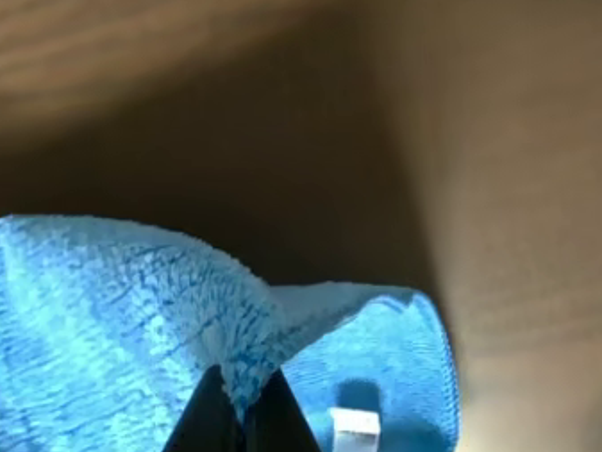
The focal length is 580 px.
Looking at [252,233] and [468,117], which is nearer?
[468,117]

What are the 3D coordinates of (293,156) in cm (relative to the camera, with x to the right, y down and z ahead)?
(-0.4, -3.2, 26.8)

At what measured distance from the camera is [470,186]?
257 millimetres

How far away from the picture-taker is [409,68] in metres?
0.254

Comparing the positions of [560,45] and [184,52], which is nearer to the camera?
[560,45]

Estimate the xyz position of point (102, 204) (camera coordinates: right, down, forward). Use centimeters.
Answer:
(-10.2, -1.1, 28.9)

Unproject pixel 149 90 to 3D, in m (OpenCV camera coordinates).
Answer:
(-0.075, -0.067, 0.276)

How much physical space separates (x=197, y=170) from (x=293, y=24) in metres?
0.082

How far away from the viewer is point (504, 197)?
0.256m

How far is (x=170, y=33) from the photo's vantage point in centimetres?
27.0

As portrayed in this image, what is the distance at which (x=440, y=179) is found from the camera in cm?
25.9

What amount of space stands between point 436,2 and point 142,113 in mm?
145

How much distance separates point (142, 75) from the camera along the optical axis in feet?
0.903

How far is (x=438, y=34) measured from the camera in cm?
25.0

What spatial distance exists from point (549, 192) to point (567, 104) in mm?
36

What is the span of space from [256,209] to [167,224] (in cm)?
4.7

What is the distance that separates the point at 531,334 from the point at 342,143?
0.115 meters

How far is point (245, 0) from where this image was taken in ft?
0.858

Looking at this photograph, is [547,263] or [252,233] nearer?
[547,263]

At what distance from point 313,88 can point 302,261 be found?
0.080 metres

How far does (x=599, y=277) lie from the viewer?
254mm
